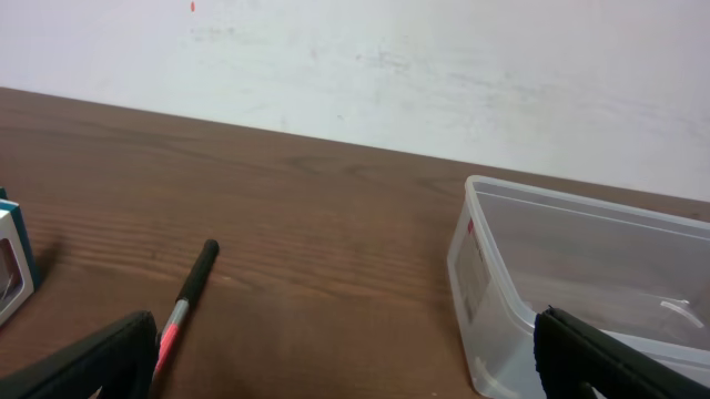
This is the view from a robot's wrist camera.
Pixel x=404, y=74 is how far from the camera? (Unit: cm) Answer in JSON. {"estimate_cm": 55.3}
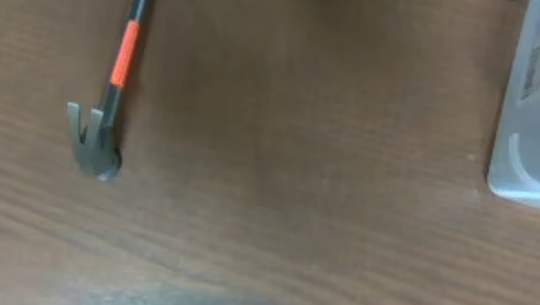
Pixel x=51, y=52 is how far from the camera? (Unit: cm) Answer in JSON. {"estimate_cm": 31.0}
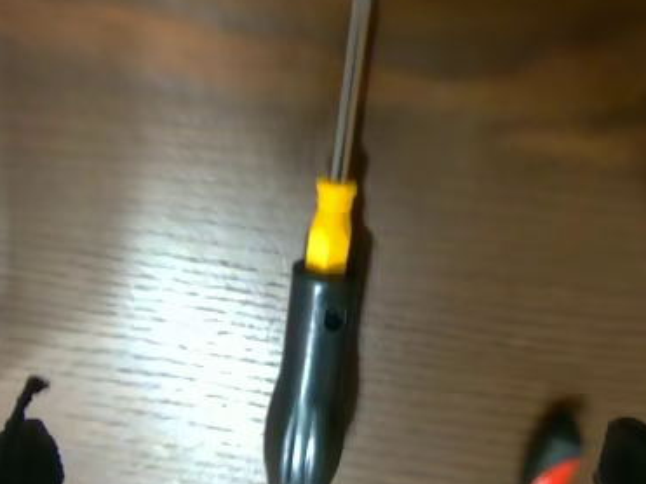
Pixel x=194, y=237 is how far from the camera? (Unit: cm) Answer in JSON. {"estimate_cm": 16.4}
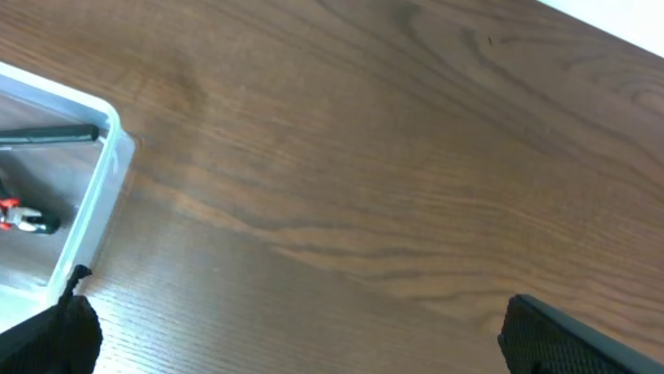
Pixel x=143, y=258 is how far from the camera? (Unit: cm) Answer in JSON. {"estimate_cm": 37.3}
